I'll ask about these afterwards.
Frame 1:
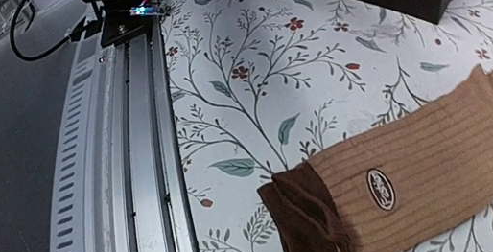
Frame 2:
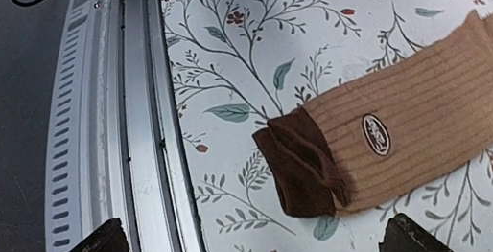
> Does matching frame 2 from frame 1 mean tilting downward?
yes
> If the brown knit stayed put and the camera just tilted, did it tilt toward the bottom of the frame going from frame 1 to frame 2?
yes
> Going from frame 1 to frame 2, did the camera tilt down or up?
down
